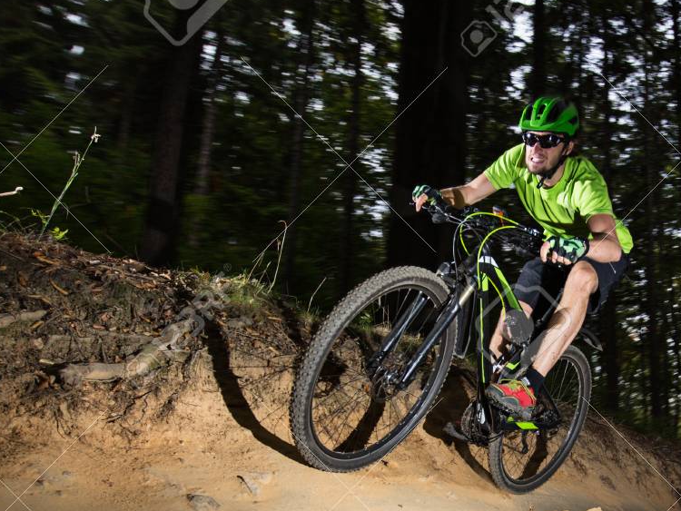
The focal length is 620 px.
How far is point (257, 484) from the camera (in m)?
4.016
